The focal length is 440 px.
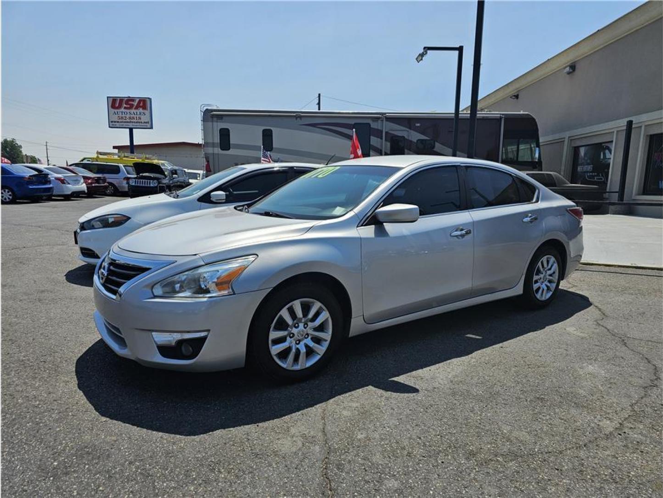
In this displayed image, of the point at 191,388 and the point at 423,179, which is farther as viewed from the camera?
the point at 423,179

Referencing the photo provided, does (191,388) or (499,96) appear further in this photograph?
(499,96)

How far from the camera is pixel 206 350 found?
271 centimetres

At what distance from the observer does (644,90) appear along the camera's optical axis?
1466cm

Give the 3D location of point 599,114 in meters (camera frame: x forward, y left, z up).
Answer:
(17.09, -10.30, 5.18)

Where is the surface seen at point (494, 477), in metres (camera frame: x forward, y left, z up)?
(2.15, -0.79, -1.11)

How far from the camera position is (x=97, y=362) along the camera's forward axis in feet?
10.8

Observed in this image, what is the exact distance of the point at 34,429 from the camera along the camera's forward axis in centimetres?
246

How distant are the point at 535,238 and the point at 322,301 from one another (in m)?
2.60

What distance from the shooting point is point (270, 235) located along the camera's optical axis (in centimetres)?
304

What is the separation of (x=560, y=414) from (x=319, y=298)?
5.44 ft

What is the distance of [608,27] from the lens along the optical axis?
52.4 feet

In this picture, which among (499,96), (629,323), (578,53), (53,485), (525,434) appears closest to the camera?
(53,485)

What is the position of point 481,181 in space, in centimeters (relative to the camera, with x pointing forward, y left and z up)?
(432, -146, 65)

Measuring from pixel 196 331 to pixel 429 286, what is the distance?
6.23 feet

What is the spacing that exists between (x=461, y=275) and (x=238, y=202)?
131 inches

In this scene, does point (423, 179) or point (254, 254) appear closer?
point (254, 254)

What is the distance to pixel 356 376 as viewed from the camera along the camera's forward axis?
3.16 metres

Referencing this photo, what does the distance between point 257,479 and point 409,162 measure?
2.83 meters

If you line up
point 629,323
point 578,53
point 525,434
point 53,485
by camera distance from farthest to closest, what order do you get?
point 578,53 > point 629,323 > point 525,434 > point 53,485

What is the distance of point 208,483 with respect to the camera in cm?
209

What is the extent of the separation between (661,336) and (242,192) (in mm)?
4963

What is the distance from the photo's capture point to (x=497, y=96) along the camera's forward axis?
26.7m
